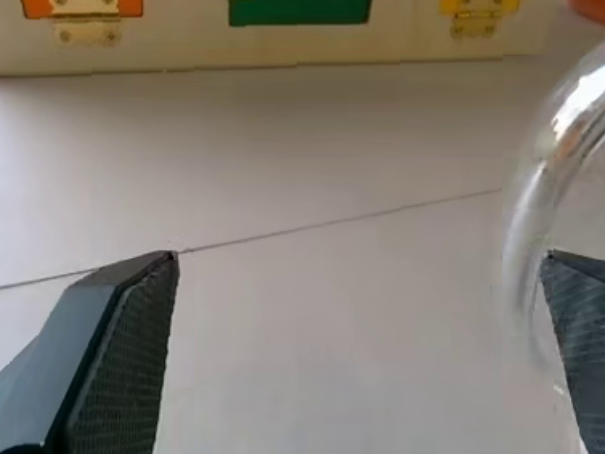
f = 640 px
pixel x=272, y=44 distance from lens - 0.286 m
pixel x=87, y=299 z distance from camera - 0.077 m
pixel x=244, y=48 camera distance - 0.283 m
pixel x=446, y=217 depth value - 0.201 m
